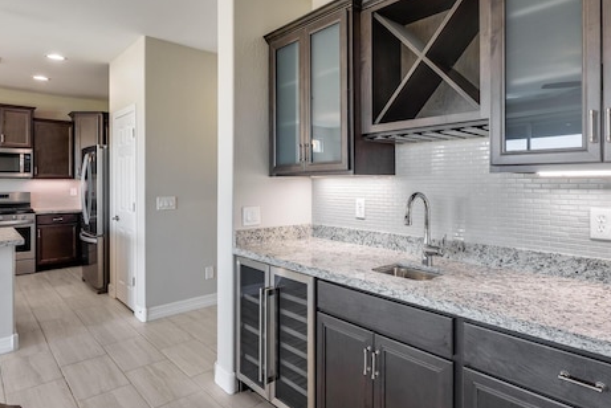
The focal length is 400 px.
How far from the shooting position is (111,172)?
4.78 metres

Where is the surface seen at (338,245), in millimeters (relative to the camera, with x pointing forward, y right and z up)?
(2539, 219, -260)

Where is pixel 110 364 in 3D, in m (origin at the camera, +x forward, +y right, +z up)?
(3.15, -1.39, -1.16)

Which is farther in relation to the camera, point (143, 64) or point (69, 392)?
point (143, 64)

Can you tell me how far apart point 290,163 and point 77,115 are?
4533 mm

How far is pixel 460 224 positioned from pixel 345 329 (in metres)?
0.79

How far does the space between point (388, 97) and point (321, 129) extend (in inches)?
17.3

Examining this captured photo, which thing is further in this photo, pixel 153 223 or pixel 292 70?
pixel 153 223

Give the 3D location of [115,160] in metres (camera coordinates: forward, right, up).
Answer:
(4.67, -2.07, 0.49)

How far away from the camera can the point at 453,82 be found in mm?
1711

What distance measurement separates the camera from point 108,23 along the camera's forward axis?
3575 mm

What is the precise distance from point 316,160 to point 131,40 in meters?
2.77

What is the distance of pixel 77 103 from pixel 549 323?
7.48 m

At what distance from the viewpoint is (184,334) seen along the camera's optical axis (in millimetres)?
3669

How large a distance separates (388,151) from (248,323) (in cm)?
132

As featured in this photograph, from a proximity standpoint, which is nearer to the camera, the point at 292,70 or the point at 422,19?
the point at 422,19

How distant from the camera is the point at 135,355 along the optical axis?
10.8ft

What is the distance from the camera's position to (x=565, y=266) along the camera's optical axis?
159 centimetres

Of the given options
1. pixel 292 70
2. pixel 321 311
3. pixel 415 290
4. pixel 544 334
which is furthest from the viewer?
pixel 292 70

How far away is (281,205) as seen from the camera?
2776 millimetres

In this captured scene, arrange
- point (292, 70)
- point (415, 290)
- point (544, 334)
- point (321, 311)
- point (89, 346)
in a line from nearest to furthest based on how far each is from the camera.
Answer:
point (544, 334) → point (415, 290) → point (321, 311) → point (292, 70) → point (89, 346)

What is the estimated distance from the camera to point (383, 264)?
2.03 m

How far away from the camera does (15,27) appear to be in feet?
12.2
